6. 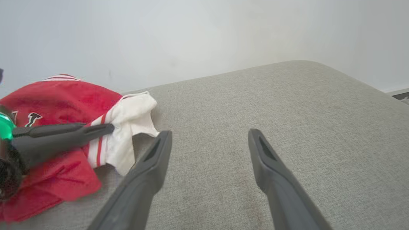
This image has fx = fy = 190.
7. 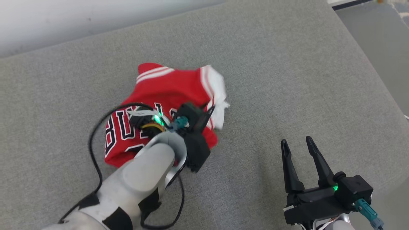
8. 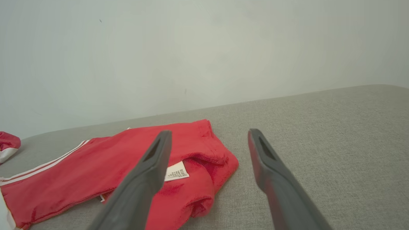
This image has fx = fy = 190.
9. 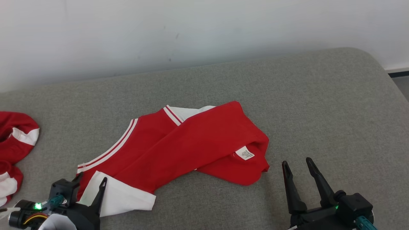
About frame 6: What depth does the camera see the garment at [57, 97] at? 9.1 inches
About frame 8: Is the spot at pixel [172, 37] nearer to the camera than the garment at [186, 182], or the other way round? the garment at [186, 182]
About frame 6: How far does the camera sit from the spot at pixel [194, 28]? 20.6 inches
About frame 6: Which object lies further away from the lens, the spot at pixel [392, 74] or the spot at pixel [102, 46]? the spot at pixel [392, 74]
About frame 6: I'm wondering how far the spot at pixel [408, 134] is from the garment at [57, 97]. 16.7 inches
